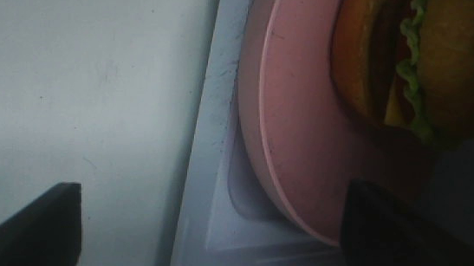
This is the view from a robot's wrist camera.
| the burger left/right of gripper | right |
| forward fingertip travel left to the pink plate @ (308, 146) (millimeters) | 158 |
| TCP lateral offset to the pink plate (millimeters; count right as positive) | 68 |
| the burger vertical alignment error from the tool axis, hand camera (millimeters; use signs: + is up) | 10 |
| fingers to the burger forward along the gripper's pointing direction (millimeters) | 135 |
